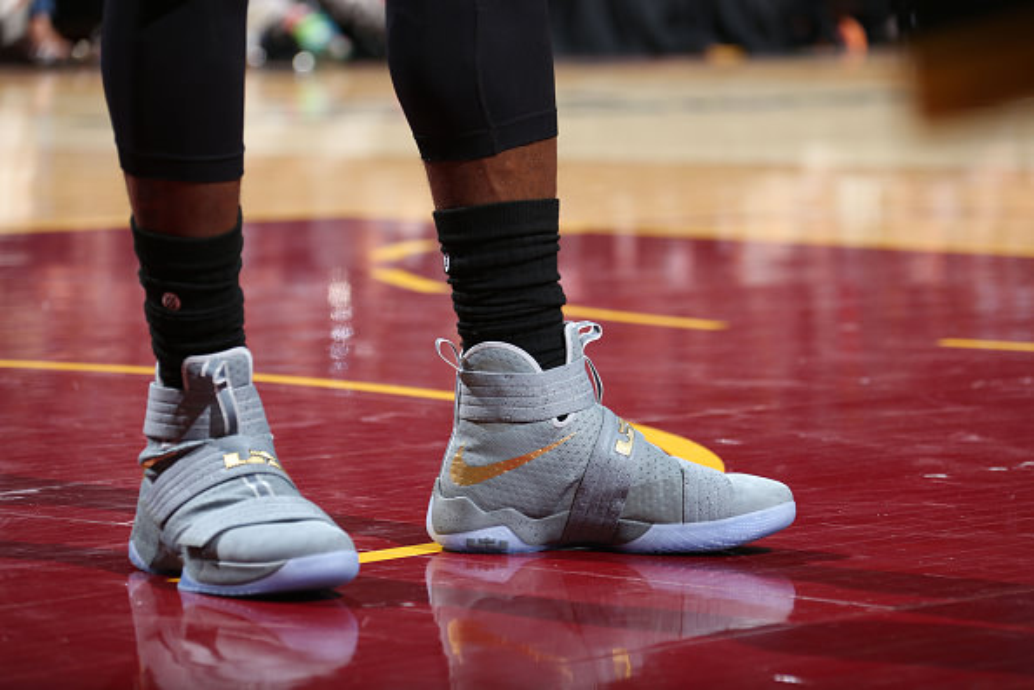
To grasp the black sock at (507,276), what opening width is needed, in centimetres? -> I'd say 9.8cm.
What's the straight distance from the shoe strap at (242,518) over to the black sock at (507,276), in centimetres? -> Around 32.4cm, point to point.
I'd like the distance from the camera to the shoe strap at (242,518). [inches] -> Depth: 93.4in.
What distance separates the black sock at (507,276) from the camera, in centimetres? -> Looks like 246.5cm.
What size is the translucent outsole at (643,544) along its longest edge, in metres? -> I make the translucent outsole at (643,544) about 0.319m.
